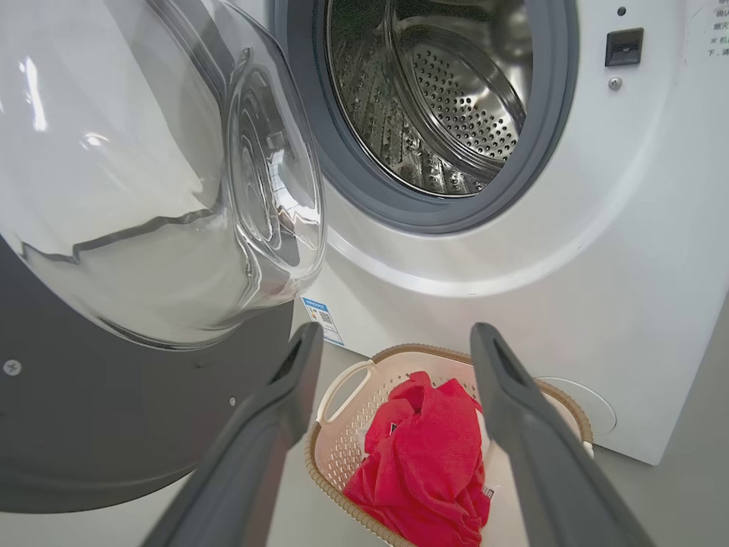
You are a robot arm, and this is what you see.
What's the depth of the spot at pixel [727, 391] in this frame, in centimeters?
47.2

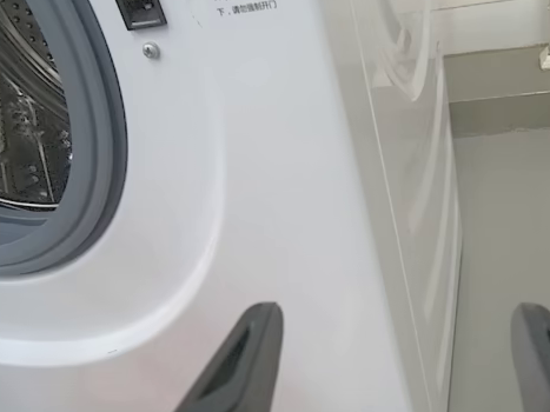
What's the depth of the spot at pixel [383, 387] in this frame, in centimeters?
40.7

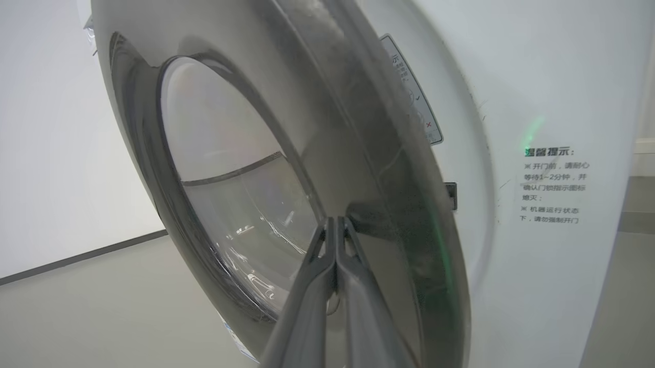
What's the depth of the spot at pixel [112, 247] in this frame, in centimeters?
139.7

